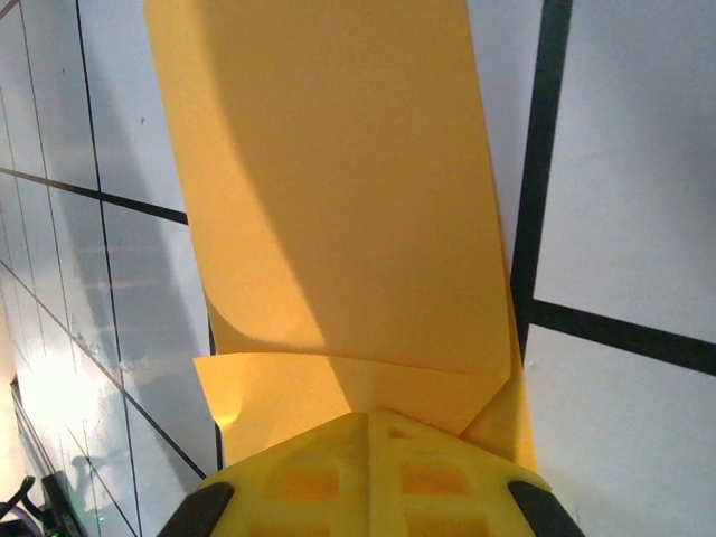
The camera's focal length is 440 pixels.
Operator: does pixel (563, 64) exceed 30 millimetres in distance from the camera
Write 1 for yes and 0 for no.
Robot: 1
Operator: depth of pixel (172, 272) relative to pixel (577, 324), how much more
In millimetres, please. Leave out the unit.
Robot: 95
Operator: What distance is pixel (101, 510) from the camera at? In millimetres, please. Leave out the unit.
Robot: 319
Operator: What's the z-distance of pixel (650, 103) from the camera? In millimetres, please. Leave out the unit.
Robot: 52
